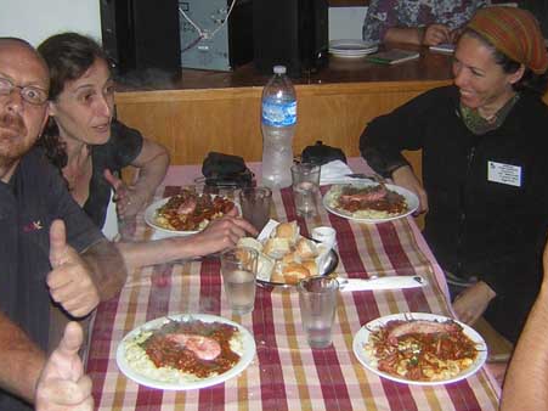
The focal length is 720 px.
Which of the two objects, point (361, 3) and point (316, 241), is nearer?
point (316, 241)

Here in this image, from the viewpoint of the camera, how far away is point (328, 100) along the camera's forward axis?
3.05 meters

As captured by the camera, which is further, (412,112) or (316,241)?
(412,112)

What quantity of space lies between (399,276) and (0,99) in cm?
106

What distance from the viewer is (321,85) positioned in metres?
3.00

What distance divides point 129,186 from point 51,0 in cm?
82

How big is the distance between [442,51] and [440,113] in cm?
98

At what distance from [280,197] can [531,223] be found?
0.89 m

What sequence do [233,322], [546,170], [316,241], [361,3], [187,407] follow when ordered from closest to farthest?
[187,407]
[233,322]
[316,241]
[546,170]
[361,3]

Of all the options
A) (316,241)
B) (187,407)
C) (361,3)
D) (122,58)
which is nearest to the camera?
(187,407)

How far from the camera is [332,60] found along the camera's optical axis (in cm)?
340

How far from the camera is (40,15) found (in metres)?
2.76

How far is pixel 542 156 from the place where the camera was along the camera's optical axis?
246 cm

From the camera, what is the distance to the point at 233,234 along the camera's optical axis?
2018mm

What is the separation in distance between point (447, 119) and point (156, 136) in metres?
1.20

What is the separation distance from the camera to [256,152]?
3119 mm

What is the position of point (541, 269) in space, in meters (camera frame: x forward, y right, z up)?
(2.39, 0.89, -0.21)

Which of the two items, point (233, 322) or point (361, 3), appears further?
point (361, 3)

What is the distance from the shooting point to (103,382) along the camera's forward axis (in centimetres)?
145

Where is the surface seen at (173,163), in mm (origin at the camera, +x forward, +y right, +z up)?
(3080, -431, 179)

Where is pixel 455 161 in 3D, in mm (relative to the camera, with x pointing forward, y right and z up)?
(2612, 658, 161)

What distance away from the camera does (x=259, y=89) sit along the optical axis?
2971 mm

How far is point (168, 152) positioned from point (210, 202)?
62 cm
